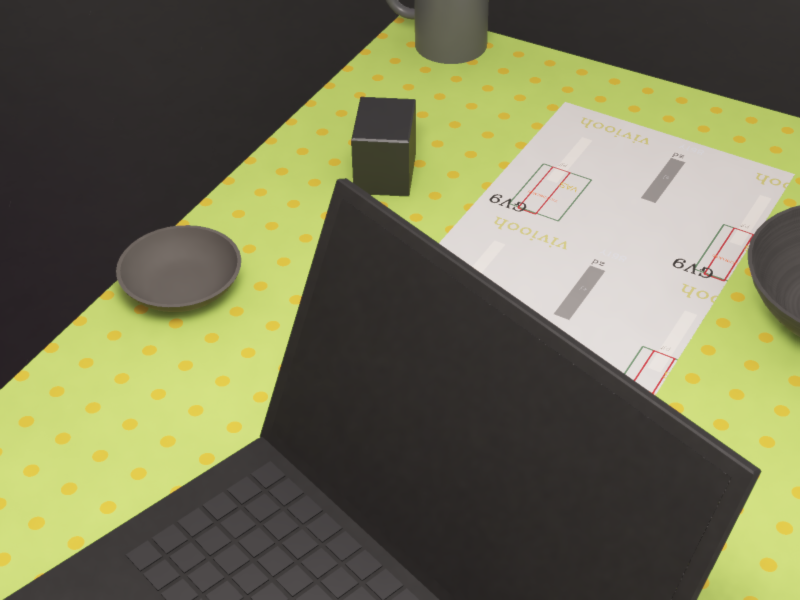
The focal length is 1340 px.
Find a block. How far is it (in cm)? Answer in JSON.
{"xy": [384, 145], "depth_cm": 105.7}
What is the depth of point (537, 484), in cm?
72.6
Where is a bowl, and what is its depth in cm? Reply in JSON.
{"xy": [179, 268], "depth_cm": 102.3}
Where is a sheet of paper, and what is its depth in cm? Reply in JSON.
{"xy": [618, 234], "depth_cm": 105.2}
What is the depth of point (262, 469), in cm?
86.4
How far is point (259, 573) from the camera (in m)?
0.804
